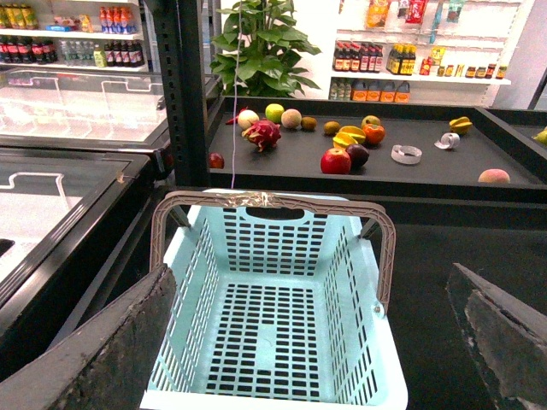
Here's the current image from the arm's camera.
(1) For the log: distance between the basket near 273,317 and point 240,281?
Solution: approximately 115 mm
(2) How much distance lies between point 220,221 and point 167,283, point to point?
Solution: approximately 570 mm
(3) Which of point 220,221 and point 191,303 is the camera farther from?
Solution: point 220,221
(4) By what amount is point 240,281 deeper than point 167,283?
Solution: approximately 623 mm
